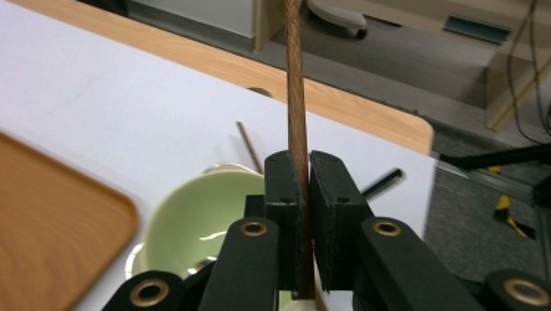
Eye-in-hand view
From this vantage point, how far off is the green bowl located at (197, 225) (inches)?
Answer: 10.5in
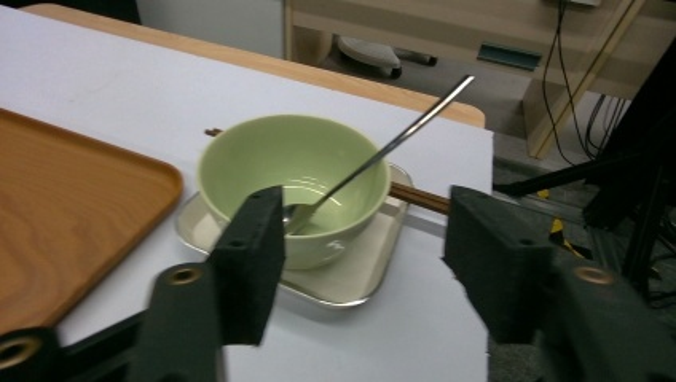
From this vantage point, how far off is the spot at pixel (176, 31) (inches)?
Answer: 64.2in
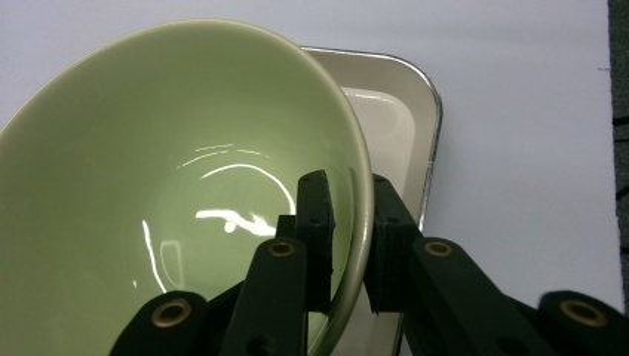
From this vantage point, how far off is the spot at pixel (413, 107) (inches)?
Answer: 5.8in
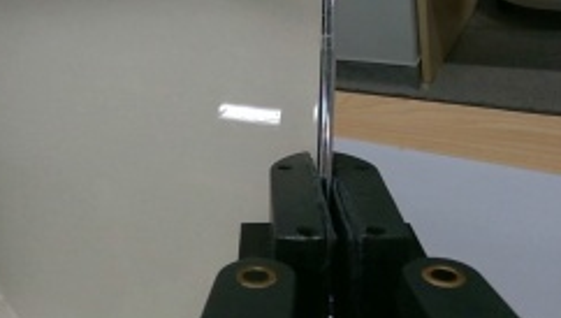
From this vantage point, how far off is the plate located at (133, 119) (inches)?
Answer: 6.1in
